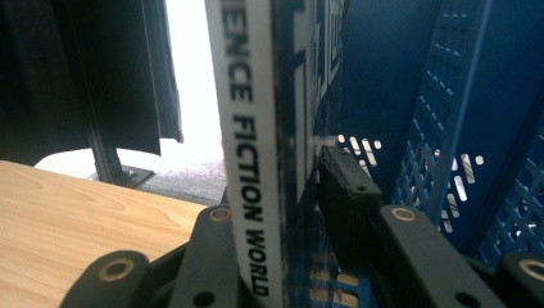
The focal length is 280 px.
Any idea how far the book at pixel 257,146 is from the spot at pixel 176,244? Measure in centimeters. 30.8 centimeters.
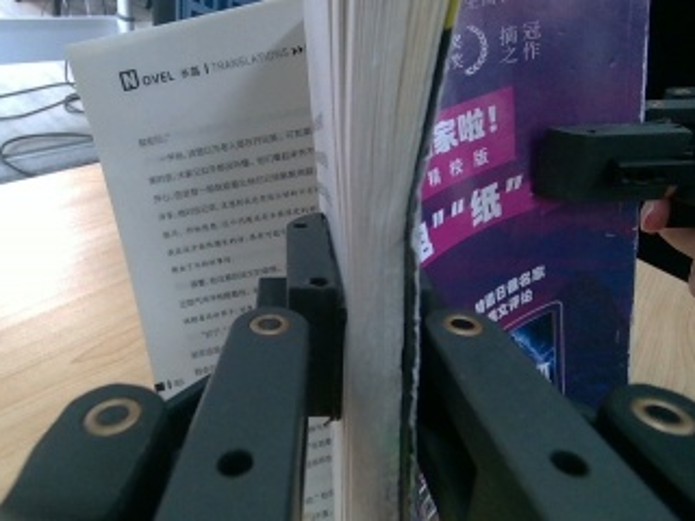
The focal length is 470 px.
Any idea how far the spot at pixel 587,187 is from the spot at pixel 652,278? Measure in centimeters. 37.6 centimeters.
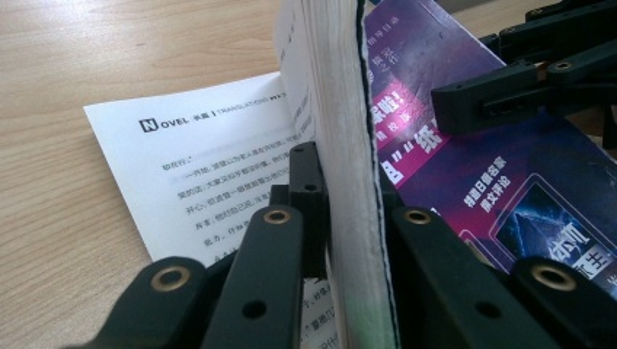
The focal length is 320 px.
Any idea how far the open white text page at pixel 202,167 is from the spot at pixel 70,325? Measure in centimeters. 6.7 centimeters.
